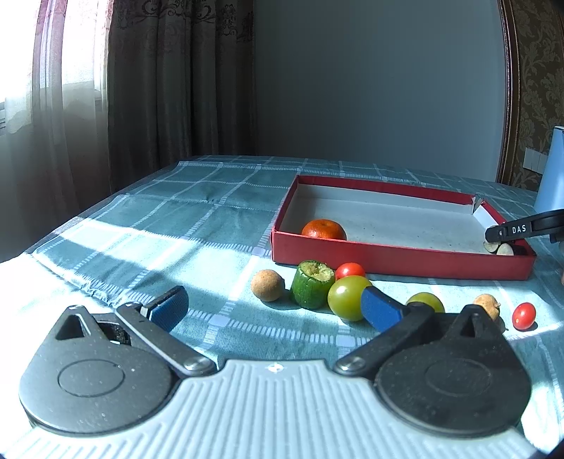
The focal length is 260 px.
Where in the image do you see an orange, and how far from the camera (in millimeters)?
(324, 230), 246 millimeters

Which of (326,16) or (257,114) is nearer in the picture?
(326,16)

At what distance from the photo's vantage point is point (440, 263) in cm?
21.6

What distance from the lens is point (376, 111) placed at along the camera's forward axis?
42.37 inches

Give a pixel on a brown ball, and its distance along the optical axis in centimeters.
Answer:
(268, 285), 19.6 centimeters

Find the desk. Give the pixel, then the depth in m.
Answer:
(169, 226), 0.321 m

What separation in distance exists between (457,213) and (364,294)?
35.0 centimetres

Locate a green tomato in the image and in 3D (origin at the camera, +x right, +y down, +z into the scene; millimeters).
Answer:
[347, 297], at (51, 51, 176)

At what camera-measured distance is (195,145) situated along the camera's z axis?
100.7 centimetres

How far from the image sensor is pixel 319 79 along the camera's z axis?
3.700 feet

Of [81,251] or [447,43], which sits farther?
[447,43]

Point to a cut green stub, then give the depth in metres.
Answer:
[313, 288], 0.192 metres

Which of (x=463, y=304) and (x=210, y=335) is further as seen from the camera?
(x=463, y=304)

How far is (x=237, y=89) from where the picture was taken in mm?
1165

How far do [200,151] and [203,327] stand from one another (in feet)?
3.144

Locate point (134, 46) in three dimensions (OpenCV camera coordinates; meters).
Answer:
(-0.492, -0.617, 0.659)

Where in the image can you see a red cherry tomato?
(350,270)

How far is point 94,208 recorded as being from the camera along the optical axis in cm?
38.4

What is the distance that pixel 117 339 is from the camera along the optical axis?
0.083m

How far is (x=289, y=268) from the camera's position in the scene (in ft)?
0.822

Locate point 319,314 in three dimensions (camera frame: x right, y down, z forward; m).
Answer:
(0.034, 0.069, 0.194)

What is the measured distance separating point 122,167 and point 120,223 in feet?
1.882

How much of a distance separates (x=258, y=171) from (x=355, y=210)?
260 millimetres
